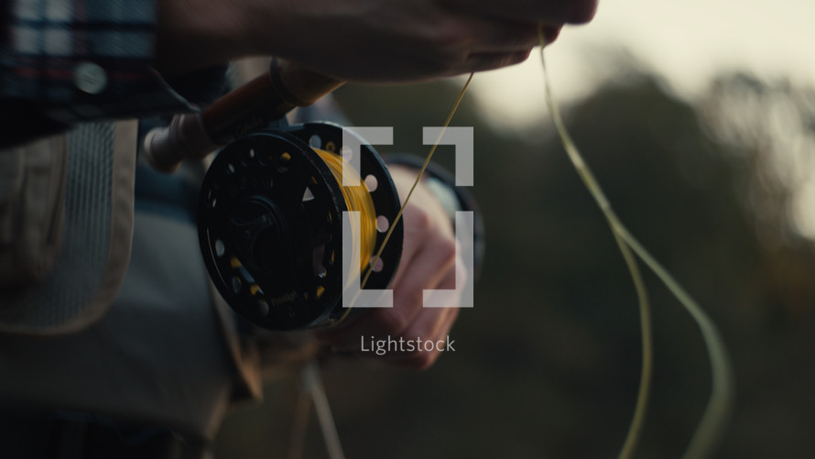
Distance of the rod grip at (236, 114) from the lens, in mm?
It's roughly 527 mm from the lens.
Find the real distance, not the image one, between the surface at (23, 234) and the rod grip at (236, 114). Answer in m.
They're about 0.145 m apart.
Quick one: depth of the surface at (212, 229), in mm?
I'd estimate 532 mm.
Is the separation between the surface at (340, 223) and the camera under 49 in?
yes
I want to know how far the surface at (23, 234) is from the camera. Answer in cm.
Looks like 57.4 cm.
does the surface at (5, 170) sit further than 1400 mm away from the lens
no
